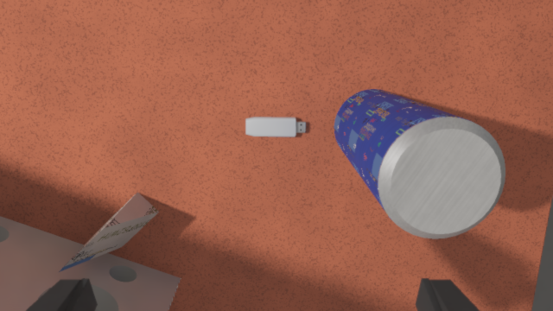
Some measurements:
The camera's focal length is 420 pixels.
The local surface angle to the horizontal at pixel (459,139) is 0°.
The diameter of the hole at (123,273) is 2.0 cm.
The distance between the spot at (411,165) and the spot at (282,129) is 13.6 cm.
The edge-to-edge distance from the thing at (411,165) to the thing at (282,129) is 2.0 cm.
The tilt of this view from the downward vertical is 14°.
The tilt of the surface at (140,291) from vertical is 0°.
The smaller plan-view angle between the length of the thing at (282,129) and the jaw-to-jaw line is 1°.
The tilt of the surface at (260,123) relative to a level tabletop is 3°.
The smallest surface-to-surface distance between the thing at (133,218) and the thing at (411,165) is 14.2 cm.
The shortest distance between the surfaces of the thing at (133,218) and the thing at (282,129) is 8.9 cm.
